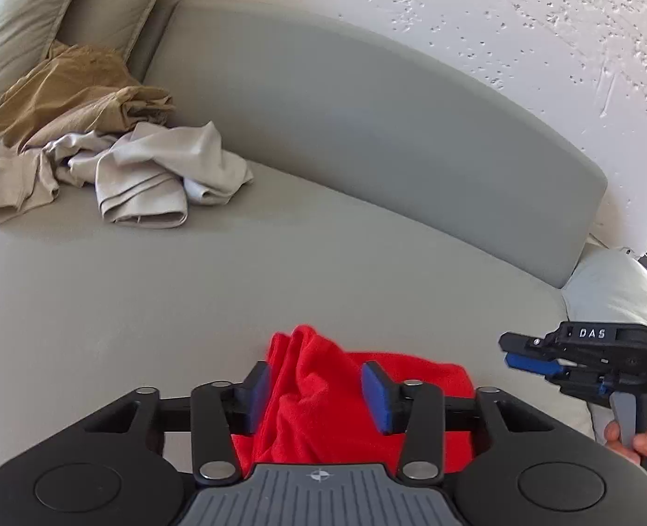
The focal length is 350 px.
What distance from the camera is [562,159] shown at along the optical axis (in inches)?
19.22

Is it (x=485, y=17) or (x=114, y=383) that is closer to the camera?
(x=114, y=383)

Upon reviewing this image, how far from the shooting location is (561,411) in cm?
31.8

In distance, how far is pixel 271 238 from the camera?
14.74 inches

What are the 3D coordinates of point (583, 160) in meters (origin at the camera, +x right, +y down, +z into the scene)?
(0.479, -0.198, 0.489)

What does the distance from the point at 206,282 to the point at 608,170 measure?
0.821m

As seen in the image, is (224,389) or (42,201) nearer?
(224,389)

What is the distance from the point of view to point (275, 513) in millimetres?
47

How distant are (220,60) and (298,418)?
54.8 cm

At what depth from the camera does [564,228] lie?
1.706 ft

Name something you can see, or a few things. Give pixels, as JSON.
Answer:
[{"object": "bunched red cloth", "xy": [317, 406]}]

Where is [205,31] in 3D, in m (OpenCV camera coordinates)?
(-0.201, -0.403, 0.475)

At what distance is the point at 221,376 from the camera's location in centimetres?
23.5

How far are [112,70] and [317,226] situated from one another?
1.418 feet

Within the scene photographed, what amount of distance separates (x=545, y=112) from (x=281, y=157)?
52.8 centimetres

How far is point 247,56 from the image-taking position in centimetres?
48.5

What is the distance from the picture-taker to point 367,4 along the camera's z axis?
50.5 cm

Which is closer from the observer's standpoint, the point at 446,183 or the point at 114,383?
the point at 114,383
